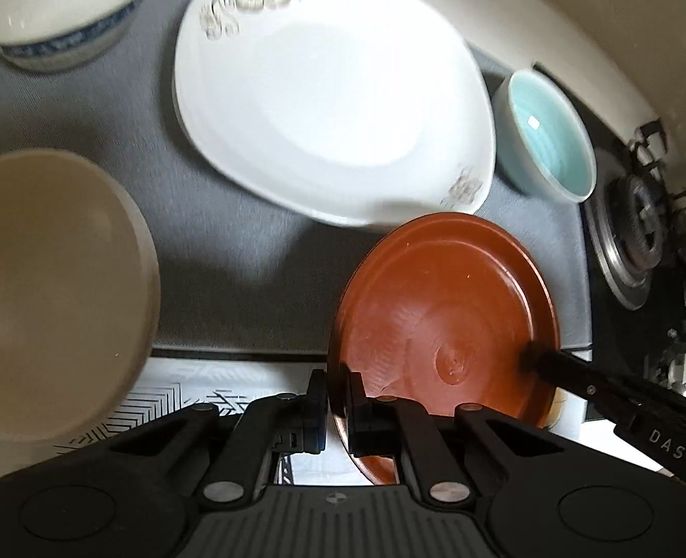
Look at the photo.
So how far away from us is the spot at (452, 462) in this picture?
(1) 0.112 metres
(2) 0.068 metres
2
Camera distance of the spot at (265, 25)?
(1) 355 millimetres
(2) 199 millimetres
2
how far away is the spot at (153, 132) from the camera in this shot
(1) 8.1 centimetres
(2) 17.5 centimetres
2
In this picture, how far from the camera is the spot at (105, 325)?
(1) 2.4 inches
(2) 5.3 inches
2
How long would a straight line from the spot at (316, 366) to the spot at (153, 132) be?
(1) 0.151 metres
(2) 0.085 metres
1
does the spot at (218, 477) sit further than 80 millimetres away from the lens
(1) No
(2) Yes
1
